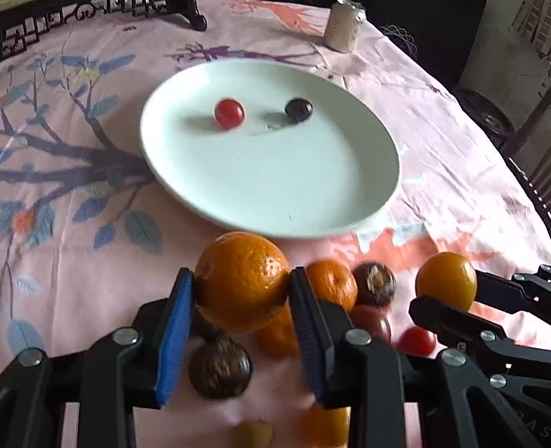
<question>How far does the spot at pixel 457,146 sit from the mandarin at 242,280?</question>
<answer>Around 41.1 cm</answer>
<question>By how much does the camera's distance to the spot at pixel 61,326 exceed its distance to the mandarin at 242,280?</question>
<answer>Around 6.5 cm</answer>
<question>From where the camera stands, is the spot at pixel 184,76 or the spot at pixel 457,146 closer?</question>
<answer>The spot at pixel 184,76</answer>
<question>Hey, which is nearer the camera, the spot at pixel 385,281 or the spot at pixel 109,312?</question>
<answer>The spot at pixel 109,312</answer>
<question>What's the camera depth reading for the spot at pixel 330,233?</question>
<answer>Around 23.2 cm</answer>
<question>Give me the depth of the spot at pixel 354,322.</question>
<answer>Around 20.3 cm</answer>
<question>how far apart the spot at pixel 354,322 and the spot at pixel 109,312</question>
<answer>Around 16.4 cm</answer>
